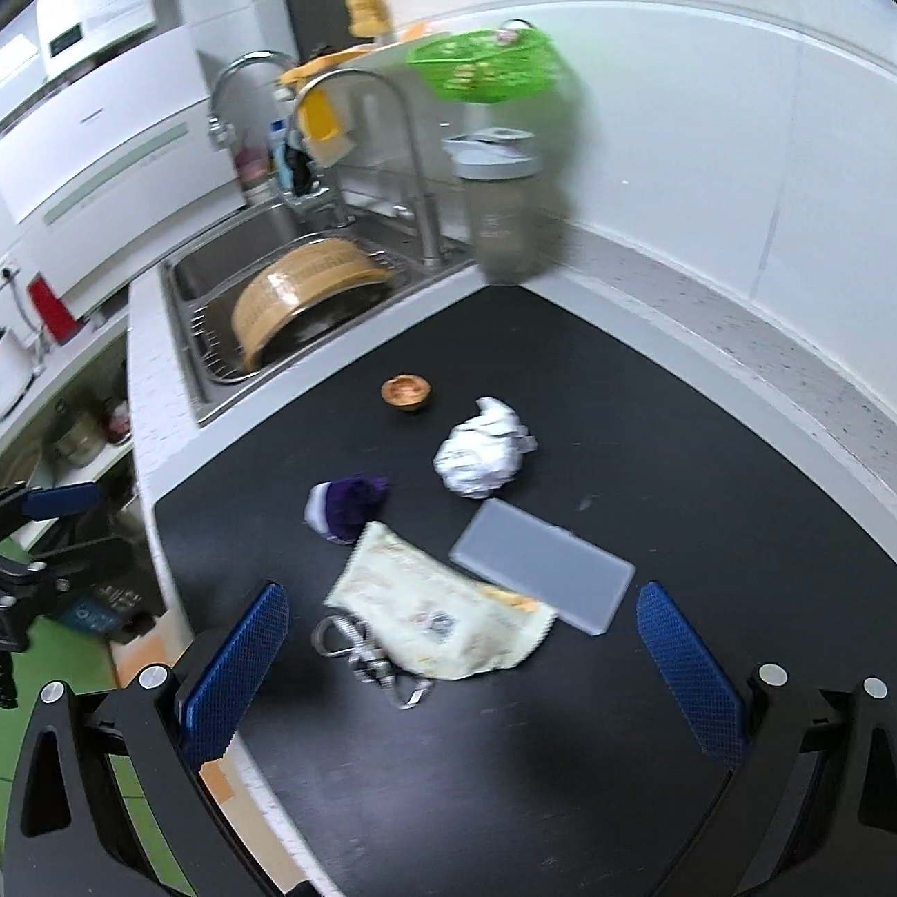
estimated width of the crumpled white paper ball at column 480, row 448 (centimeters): 7
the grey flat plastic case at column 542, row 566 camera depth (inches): 10
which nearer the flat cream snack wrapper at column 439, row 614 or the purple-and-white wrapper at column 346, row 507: flat cream snack wrapper
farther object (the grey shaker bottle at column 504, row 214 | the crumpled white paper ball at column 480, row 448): grey shaker bottle
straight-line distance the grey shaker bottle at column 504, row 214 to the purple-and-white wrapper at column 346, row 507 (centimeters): 32
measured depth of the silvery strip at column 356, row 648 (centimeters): 23
